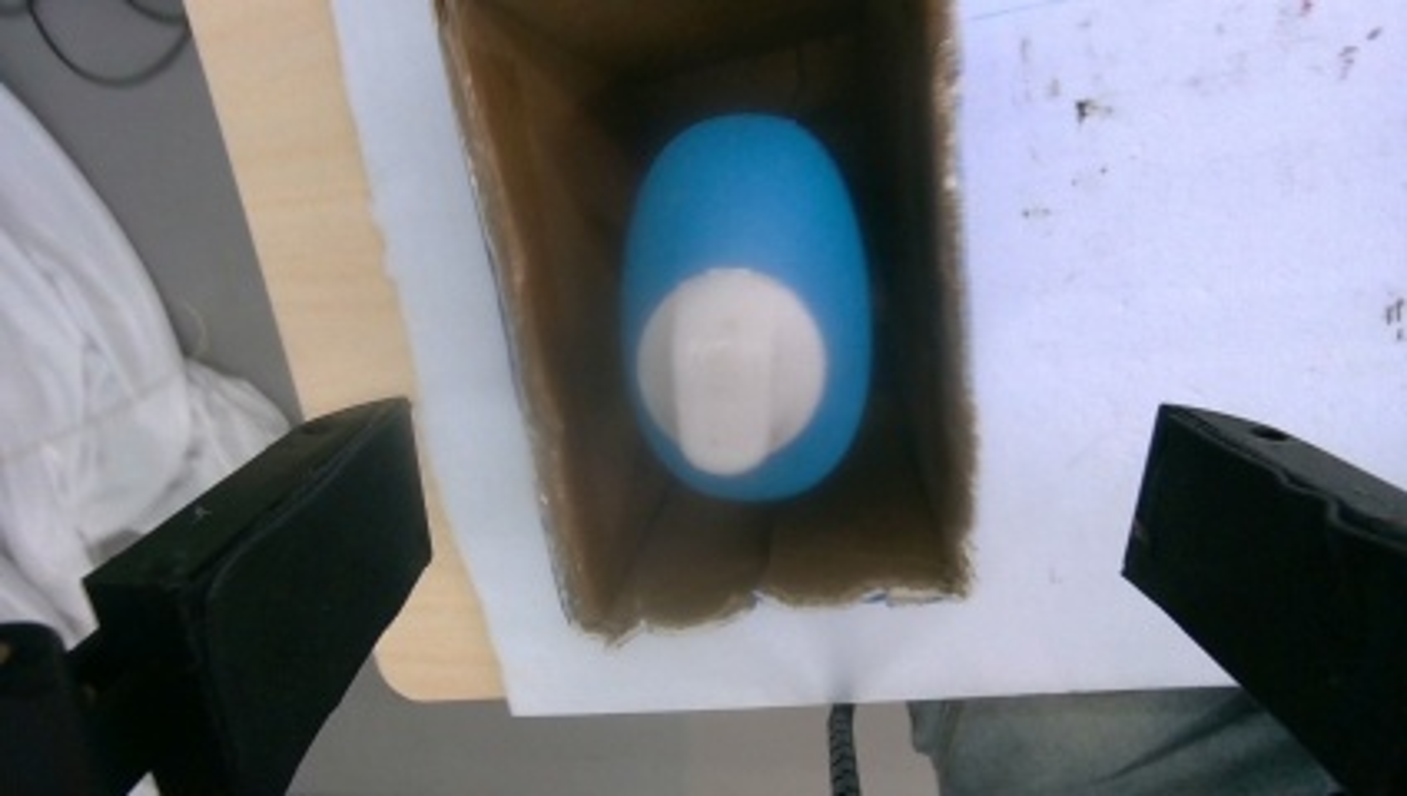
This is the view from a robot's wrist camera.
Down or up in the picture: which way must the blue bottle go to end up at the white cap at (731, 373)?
down
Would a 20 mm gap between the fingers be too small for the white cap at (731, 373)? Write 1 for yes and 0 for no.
1
